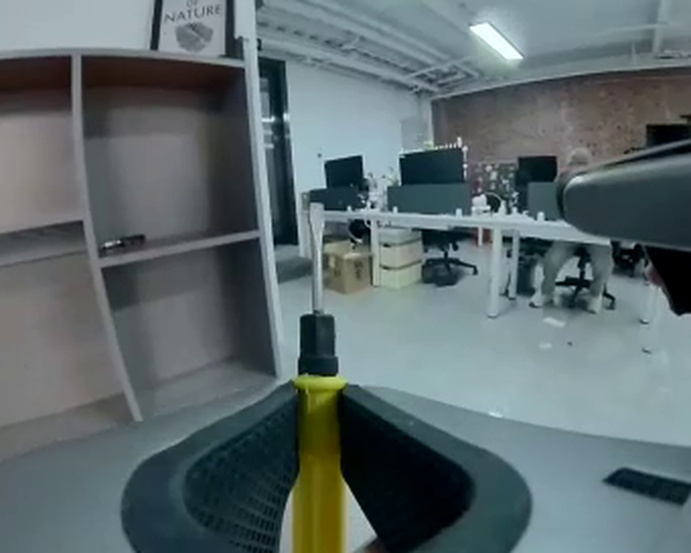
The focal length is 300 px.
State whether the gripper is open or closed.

The gripper is closed around an object.

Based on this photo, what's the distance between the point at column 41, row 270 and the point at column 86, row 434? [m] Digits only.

0.27

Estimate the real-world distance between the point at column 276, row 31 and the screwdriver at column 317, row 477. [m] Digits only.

3.88

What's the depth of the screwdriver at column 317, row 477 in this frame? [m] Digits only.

0.10

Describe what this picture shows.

A gripper with black fingers holds a yellow-handled screwdriver upright in an office, with grey shelves on the left and desks with monitors, a brick wall and a seated person in the background.

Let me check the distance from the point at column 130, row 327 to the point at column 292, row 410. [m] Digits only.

0.52

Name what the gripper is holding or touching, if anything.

It is holding a screwdriver with a yellow and black handle.

